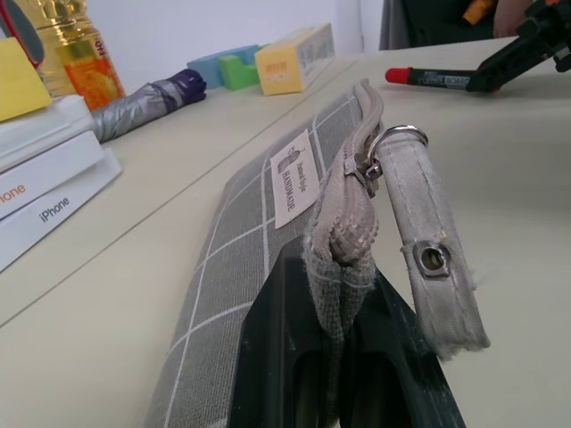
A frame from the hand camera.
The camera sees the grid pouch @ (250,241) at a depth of 15.0 centimeters.
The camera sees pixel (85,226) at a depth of 27.4 centimeters.
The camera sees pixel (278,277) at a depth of 6.9 centimeters.
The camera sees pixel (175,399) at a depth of 11.4 centimeters.
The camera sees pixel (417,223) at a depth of 6.5 centimeters.
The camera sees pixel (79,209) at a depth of 30.4 centimeters.
